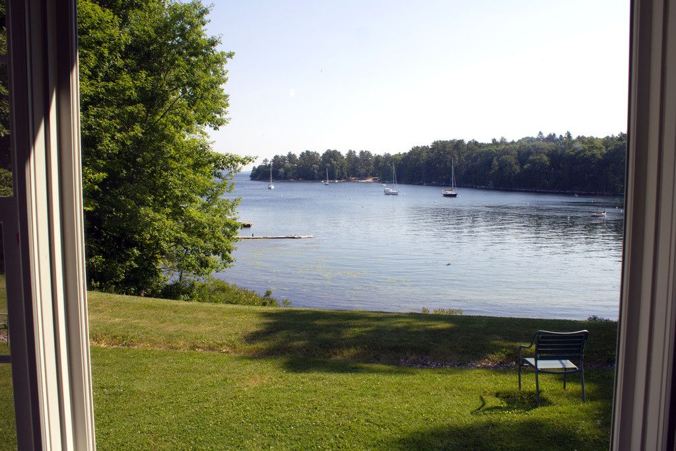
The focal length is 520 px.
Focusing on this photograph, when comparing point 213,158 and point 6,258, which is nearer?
point 6,258

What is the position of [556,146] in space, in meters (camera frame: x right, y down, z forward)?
(24.25, -8.78, 57.75)

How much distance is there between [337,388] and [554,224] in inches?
1596

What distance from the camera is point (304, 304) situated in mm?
16703

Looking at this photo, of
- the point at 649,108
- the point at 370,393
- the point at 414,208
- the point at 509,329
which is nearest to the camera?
the point at 649,108

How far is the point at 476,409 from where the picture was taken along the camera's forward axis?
4.56 meters

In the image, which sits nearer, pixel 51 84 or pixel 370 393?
pixel 51 84

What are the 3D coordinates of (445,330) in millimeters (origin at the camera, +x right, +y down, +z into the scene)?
(1572, 1529, 7590)

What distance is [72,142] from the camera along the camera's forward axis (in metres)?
1.67

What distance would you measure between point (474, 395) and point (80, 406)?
4.05 metres

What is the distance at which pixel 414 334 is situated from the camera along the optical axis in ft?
24.3

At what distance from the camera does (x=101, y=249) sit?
46.2 ft

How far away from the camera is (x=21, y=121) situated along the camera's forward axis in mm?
1552

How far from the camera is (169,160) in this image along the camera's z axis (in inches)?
559

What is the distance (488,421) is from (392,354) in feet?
7.72

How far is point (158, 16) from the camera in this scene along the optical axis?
50.3 ft

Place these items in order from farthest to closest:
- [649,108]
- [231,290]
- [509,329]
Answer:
1. [231,290]
2. [509,329]
3. [649,108]

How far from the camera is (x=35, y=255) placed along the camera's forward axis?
5.11 ft

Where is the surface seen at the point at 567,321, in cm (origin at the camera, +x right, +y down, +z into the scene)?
(399, 166, 905)

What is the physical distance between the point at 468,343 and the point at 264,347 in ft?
8.78

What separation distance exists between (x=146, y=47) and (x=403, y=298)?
1143 cm

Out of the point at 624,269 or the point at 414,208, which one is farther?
the point at 414,208

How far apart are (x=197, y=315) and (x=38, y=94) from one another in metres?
7.28
